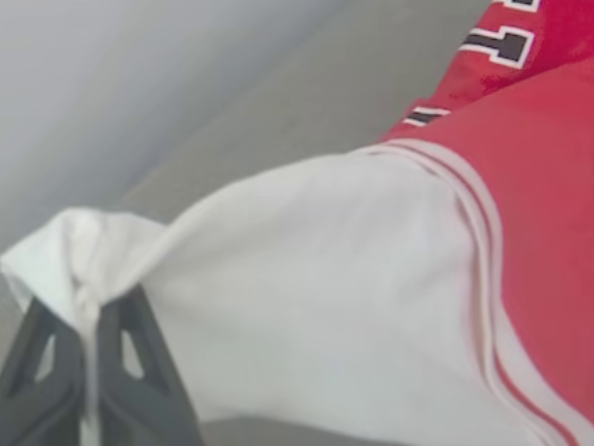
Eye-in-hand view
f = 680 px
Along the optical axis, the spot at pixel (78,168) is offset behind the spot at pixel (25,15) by 0.125 m.
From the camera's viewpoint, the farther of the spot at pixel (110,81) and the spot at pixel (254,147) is the spot at pixel (110,81).
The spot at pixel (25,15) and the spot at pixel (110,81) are 0.110 m apart.
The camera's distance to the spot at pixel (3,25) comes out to 0.471 m.
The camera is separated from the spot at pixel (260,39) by 0.684 m.
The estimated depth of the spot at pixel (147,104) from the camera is 0.624 m.
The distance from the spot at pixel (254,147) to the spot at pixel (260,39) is 0.222 m.
